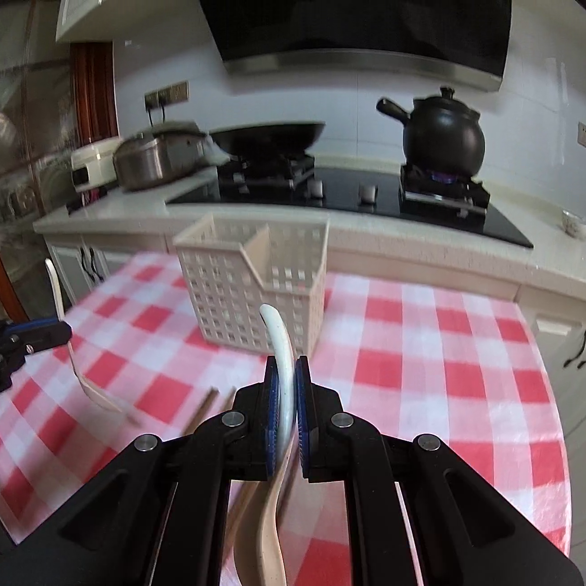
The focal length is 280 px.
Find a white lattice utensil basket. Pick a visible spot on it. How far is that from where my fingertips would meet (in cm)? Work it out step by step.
Where the fingertips would meet: pixel (287, 374), depth ~ 12.9 cm
White lattice utensil basket: pixel (237, 265), depth ~ 26.0 cm
Ahead = object depth - fingertip depth = 26.0 - 12.9 = 13.1 cm
Right of the fingertips ~ -4.7 cm
Down from the fingertips ~ -6.7 cm
Total distance = sqrt(ahead**2 + right**2 + down**2) = sqrt(13.1**2 + (-4.7)**2 + (-6.7)**2) = 15.4 cm
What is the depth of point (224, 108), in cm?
88.3
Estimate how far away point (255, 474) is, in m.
0.066
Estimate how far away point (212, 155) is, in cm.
102.2
